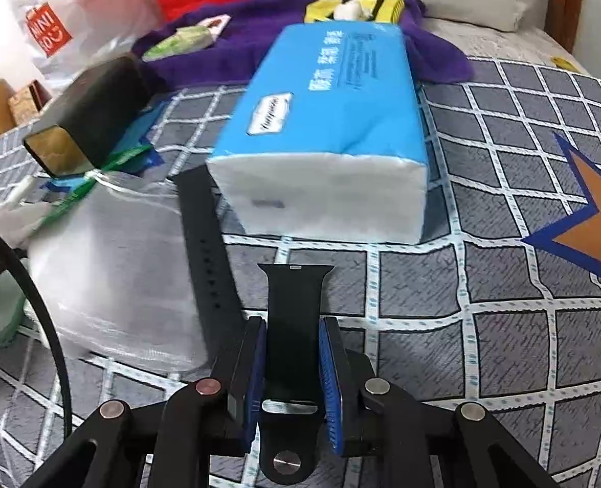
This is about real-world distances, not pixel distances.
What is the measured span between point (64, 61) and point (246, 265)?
0.53 meters

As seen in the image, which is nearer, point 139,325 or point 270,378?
point 270,378

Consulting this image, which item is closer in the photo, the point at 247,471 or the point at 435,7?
the point at 247,471

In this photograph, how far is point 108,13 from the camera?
323 mm

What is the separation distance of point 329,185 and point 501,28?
433mm

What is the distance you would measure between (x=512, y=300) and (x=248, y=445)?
0.377 feet

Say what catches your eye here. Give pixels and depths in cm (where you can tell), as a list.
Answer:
- blue tissue pack [326,123]: 11.5 cm
- purple towel [271,33]
- foam block [117,266]: 14.5 cm

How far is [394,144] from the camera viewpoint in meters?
0.11

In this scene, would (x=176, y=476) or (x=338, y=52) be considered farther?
(x=338, y=52)

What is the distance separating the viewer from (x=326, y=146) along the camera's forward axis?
109 mm

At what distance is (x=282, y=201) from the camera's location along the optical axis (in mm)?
132

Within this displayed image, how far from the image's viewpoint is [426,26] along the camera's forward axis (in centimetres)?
30.0

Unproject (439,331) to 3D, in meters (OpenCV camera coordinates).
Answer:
(0.056, 0.035, 0.115)

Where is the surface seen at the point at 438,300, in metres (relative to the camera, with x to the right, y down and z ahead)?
(0.059, 0.024, 0.124)

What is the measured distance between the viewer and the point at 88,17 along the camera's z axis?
0.30 metres

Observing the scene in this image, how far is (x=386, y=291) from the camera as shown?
0.13m

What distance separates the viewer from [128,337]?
0.12 meters

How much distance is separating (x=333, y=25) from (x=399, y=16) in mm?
135
